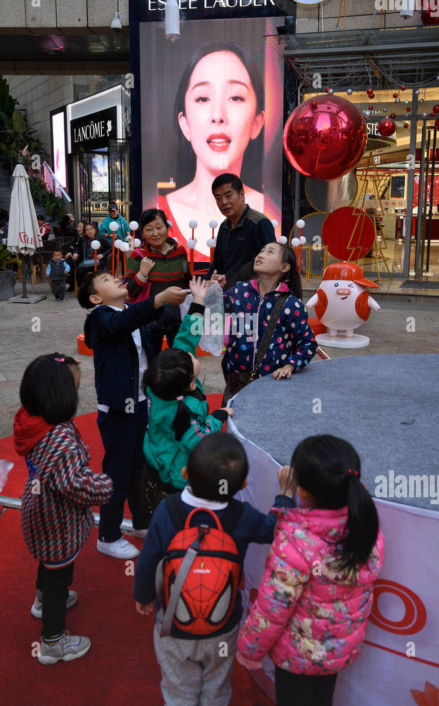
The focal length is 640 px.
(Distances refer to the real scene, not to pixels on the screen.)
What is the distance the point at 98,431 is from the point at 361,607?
3571 mm

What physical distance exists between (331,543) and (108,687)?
1192 mm

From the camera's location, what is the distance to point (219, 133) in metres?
12.1

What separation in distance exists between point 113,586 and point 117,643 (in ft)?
1.35

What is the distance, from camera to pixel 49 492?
90.1 inches

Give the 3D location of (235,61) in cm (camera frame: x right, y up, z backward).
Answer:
(30, 546, -1199)

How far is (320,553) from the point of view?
170cm

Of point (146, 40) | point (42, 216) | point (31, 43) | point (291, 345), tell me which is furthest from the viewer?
point (42, 216)

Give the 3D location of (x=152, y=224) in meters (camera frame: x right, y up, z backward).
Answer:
(-0.42, 0.81, -4.03)

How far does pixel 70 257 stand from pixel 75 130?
1246cm

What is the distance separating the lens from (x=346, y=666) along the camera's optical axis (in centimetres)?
197

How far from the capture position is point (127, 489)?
320cm

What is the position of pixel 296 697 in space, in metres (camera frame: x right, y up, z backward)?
(0.22, -1.00, -1.86)

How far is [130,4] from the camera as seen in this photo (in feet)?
39.9

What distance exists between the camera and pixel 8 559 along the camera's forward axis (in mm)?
3219

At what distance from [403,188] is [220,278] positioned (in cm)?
1799

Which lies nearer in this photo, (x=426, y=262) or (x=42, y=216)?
(x=426, y=262)

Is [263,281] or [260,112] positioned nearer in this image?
[263,281]

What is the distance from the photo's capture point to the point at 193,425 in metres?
2.66

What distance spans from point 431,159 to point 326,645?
14.1m

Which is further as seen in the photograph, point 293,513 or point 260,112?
point 260,112

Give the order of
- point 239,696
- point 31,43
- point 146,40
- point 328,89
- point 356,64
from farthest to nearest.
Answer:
point 31,43
point 146,40
point 356,64
point 328,89
point 239,696

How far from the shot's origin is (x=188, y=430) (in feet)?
8.69
